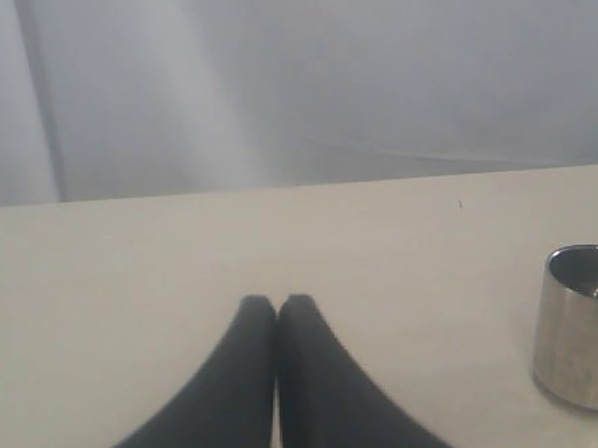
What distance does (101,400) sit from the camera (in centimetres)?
47.5

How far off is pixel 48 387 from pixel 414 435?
46.7cm

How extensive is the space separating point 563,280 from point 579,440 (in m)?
0.10

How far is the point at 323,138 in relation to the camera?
0.91 metres

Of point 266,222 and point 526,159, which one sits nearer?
point 266,222

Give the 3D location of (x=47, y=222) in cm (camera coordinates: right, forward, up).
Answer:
(-27.9, 72.8, 0.2)

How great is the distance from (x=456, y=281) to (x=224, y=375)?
536 millimetres

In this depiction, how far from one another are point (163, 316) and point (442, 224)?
0.31 metres

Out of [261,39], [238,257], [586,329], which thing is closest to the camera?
[586,329]

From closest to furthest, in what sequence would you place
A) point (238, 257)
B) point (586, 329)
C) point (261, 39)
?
point (586, 329)
point (238, 257)
point (261, 39)

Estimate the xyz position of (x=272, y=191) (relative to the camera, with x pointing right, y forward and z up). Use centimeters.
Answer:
(-3.2, 78.1, 3.8)

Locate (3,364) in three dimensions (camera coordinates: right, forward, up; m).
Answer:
(-0.228, 0.514, -0.108)

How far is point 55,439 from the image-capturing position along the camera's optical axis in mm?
444

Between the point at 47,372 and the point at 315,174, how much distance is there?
1.697 feet

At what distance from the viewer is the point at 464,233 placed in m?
0.68

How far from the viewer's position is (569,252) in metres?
0.46

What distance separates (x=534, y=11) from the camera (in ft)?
2.82

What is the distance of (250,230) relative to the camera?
696mm

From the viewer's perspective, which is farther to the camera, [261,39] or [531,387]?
[261,39]

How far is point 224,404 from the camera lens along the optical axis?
0.08 m

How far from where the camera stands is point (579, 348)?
0.42 m

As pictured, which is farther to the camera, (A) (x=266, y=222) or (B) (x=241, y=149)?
(B) (x=241, y=149)

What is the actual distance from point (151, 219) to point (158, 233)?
0.03 meters
